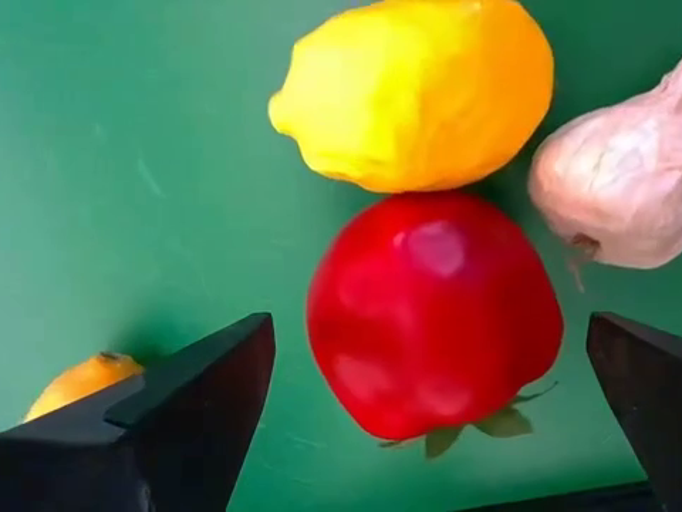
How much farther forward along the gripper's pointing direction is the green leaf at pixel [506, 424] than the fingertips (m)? ~0.06 m
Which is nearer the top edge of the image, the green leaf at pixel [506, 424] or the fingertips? the fingertips
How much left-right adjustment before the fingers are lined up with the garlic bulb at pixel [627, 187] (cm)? 5 cm right
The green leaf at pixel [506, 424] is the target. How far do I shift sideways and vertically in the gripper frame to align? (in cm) 4 cm right / 7 cm down
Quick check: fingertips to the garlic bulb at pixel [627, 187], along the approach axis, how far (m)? ~0.01 m
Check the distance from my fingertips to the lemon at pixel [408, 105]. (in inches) ~2 in
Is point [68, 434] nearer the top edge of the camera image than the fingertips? no
